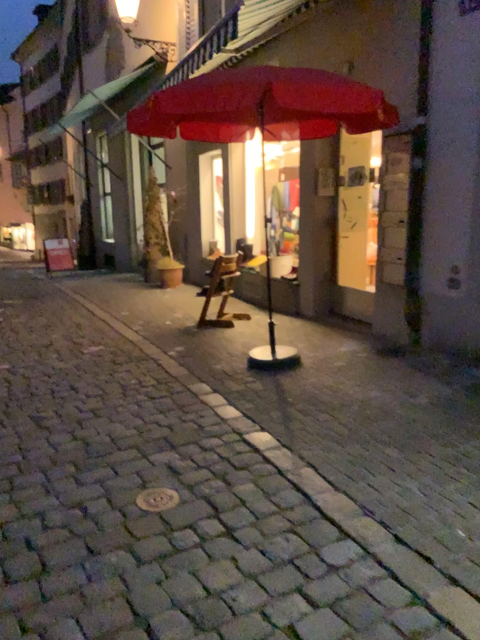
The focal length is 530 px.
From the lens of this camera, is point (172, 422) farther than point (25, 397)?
No

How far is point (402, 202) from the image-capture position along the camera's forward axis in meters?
4.28

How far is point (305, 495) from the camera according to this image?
7.80 ft

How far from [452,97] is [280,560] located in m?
3.41

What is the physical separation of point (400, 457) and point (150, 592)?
1398 mm

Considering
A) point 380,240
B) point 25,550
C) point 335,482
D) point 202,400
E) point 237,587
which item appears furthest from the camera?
point 380,240

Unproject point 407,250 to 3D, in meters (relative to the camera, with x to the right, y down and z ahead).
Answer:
(1.39, -0.52, 4.38)

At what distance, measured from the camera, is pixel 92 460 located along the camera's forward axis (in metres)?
2.73

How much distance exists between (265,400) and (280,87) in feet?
6.36

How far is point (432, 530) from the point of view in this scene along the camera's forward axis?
2.08 meters

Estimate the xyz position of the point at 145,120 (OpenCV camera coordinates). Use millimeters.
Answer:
(-647, -1329, 3662)

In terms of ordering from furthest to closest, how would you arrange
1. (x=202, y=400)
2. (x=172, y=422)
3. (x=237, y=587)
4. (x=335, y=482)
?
(x=202, y=400) > (x=172, y=422) > (x=335, y=482) > (x=237, y=587)

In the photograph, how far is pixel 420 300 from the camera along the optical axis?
4332mm

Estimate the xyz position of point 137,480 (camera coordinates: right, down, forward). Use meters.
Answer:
(-0.48, 0.80, 2.54)

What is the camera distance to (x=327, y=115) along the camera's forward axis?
3.22 meters

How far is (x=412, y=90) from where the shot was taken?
4141mm

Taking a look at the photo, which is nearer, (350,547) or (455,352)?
(350,547)

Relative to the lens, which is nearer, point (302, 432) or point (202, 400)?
point (302, 432)

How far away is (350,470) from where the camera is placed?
2.56 meters

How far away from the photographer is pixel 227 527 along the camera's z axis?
2.15m

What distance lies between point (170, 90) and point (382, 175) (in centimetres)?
201

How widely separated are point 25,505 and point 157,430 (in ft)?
3.07

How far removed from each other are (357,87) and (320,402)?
1.96 meters
